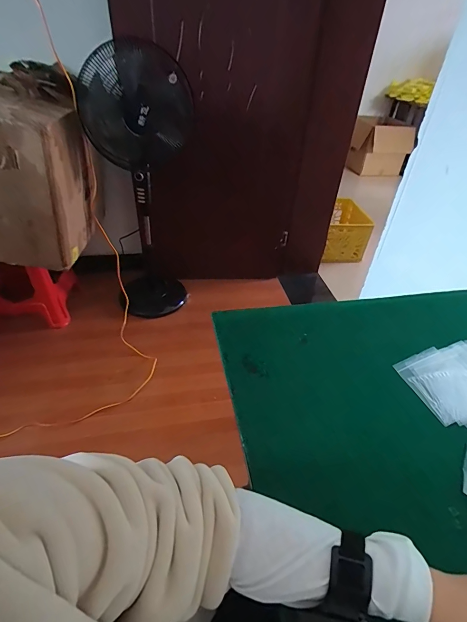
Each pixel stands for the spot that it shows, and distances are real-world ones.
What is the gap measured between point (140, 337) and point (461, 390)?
1.360m

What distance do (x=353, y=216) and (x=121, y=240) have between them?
1.566 meters

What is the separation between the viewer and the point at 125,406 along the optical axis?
132.6 centimetres

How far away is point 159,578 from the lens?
0.265 metres

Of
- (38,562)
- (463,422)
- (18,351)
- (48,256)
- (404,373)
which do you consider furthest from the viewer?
(18,351)

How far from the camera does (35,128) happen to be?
102.0 cm

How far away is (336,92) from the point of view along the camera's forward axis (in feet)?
5.258

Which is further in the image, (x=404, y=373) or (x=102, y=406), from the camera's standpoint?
(x=102, y=406)

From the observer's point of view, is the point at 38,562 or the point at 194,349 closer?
the point at 38,562

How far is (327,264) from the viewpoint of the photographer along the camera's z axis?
215.4 cm

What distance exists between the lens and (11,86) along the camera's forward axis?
3.605 feet

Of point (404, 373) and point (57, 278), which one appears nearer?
point (404, 373)

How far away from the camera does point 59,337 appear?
1.584 m

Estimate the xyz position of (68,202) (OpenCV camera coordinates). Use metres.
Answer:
(-0.573, -0.376, 1.201)

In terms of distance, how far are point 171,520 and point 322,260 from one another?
78.99 inches

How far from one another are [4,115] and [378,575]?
1.379 metres

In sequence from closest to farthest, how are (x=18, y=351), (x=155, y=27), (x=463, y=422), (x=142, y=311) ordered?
(x=463, y=422), (x=155, y=27), (x=18, y=351), (x=142, y=311)

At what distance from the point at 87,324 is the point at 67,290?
18.4 cm

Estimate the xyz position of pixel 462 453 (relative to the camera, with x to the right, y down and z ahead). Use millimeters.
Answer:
(307, 191, 437)

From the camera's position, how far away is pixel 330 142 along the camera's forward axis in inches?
69.67

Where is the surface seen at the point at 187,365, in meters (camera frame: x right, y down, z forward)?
(-0.204, 0.247, 1.513)

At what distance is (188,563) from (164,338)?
1383mm

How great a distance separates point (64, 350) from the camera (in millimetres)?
1511
